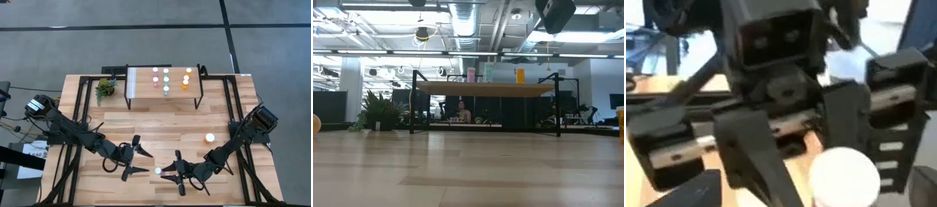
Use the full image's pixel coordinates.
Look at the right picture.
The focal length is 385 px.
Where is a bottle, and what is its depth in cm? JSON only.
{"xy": [841, 199], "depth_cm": 14.4}
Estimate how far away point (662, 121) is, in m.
0.214
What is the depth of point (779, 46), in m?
0.212
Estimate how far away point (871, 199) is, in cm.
14.5
